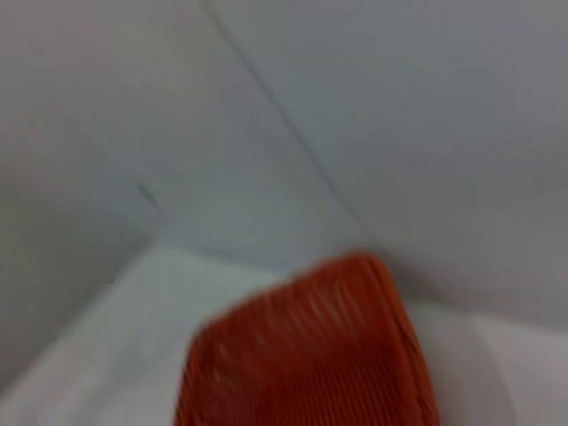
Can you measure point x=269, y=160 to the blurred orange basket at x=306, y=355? roughly 190 mm
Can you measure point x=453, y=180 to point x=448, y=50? roughly 96 mm
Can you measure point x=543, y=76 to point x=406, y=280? roughly 258 mm
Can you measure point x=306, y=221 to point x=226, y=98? roughly 145 mm
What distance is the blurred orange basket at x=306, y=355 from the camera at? roughly 506 mm
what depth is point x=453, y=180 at roughly 337 mm
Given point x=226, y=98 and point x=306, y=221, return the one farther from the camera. point x=306, y=221
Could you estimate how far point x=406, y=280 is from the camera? roughly 475 mm
